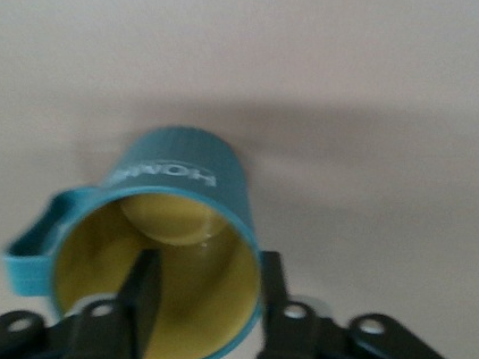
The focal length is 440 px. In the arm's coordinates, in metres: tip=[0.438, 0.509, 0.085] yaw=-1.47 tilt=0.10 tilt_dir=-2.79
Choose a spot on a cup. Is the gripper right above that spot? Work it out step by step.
Cup: at (196, 236)
Spot straight below the gripper: (216, 183)
Gap right in the image ≈ -0.011 m
Gap up in the image ≈ -0.024 m
Image right, in the arm's axes = (cos(yaw), sin(yaw)) = (cos(-1.47), sin(-1.47)) = (0.101, -0.995)
Image up, in the arm's axes = (-sin(yaw), cos(yaw)) = (0.995, 0.101)
Move = gap right × image right + gap up × image up = -0.011 × (0.101, -0.995) + (-0.024) × (0.995, 0.101) = (-0.025, 0.009) m
Target = tip + move = (0.438, 0.509) + (-0.025, 0.009) = (0.413, 0.518) m
Distance to move = √((-0.025)² + 0.009²) = 0.027 m
Lined up (within 0.02 m)? 0.027 ≥ 0.02, so no
